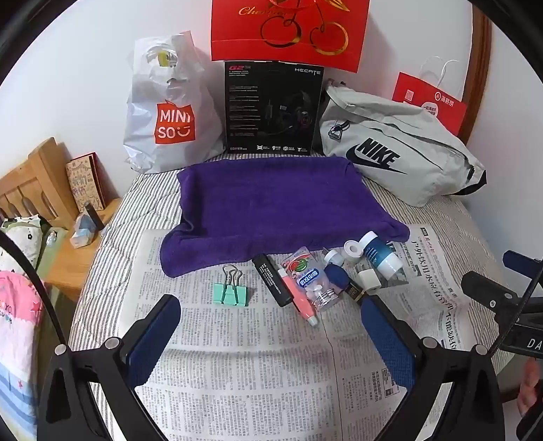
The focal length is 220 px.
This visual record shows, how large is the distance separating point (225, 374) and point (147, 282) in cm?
16.8

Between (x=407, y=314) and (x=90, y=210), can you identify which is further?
(x=90, y=210)

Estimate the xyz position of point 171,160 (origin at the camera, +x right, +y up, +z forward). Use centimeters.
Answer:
(-21.9, 13.5, 42.6)

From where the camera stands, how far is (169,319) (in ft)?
0.292

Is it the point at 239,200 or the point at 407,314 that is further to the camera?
the point at 239,200

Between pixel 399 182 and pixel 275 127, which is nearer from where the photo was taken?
pixel 399 182

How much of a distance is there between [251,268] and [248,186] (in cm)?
18.0

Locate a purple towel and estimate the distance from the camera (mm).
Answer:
(271, 205), 377 mm

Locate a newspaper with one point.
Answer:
[239, 359]

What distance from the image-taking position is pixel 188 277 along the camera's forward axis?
0.901 feet

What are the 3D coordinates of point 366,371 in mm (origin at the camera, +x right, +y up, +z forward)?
(109, -170, 183)

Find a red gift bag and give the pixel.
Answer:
(289, 26)

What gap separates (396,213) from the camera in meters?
0.395

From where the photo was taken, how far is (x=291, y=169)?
0.443 metres

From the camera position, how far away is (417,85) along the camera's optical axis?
371 mm

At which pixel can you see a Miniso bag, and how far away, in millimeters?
(169, 107), 338 millimeters

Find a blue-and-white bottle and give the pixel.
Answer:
[378, 253]

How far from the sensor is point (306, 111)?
1.447ft

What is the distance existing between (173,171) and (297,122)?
1.009ft

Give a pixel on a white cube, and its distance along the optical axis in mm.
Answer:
(368,280), 258 mm

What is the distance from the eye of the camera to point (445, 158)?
31.8 cm

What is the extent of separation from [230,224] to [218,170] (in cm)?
13.5

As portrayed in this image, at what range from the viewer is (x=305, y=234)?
0.296 meters
